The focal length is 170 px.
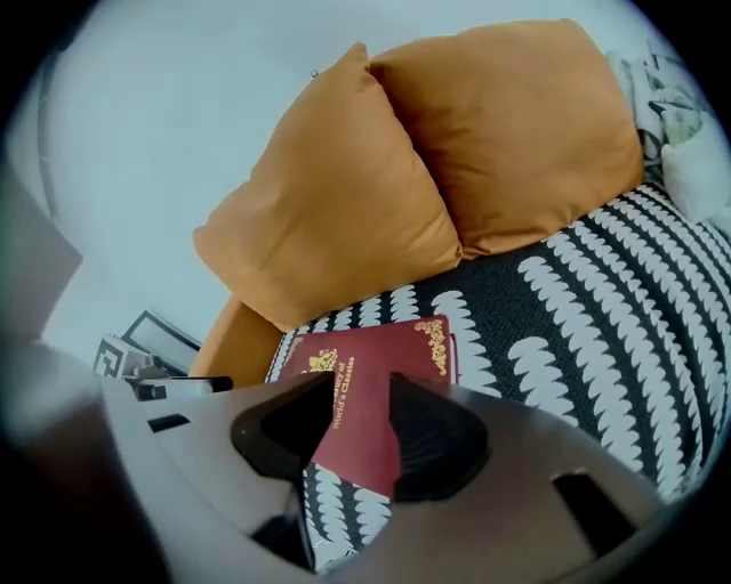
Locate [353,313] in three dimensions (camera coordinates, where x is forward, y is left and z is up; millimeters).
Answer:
(343, 26, -50)

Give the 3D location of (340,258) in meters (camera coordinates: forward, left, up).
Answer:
(0.237, 0.036, 0.042)

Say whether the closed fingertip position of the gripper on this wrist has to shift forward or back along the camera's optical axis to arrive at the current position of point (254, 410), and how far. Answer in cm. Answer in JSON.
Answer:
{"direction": "back", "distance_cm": 6.2}

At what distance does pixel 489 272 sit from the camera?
21.8 cm

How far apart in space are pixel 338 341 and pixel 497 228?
28.1 cm

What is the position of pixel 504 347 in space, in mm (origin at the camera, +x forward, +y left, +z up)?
(151, -147, -63)

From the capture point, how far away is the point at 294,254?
23.3cm

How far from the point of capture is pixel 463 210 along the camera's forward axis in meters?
0.219

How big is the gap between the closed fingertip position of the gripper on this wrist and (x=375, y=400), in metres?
0.075

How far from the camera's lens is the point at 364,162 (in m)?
0.158

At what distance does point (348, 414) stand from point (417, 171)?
0.276 meters

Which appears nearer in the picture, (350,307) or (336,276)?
(336,276)

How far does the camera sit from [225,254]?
0.267 metres

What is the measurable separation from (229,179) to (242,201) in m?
0.312

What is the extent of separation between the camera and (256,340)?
1.336 ft

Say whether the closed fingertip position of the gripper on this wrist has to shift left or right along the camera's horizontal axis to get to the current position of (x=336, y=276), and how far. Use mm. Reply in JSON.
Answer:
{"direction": "left", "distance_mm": 40}

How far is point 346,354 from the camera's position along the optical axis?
0.210m

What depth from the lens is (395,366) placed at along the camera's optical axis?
0.534ft

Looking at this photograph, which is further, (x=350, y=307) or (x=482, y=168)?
(x=350, y=307)

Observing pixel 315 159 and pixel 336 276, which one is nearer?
pixel 315 159

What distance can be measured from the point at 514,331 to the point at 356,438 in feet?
0.655

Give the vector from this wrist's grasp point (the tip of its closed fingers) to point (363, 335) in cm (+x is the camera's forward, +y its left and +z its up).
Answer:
(10.6, -0.4, -0.7)

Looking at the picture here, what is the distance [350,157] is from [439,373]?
227mm

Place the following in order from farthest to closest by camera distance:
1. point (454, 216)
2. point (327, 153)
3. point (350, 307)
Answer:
point (350, 307), point (454, 216), point (327, 153)

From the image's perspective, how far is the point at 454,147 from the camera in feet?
0.553

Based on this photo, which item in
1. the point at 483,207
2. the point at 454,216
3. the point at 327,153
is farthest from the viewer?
the point at 454,216

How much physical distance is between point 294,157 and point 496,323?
29.8 cm
